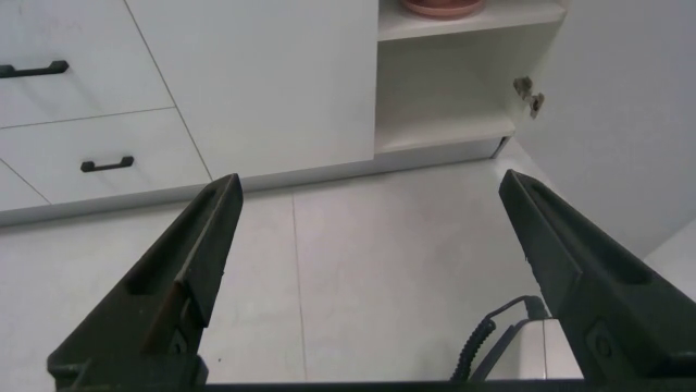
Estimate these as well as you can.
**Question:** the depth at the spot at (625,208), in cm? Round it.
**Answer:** roughly 65 cm

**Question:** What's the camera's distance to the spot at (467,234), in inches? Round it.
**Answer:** roughly 33 in

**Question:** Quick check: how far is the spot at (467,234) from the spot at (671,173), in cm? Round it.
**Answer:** roughly 39 cm

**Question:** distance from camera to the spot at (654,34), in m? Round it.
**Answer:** roughly 0.53 m

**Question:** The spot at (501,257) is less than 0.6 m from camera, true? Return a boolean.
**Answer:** false

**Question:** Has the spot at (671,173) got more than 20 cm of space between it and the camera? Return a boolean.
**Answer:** true

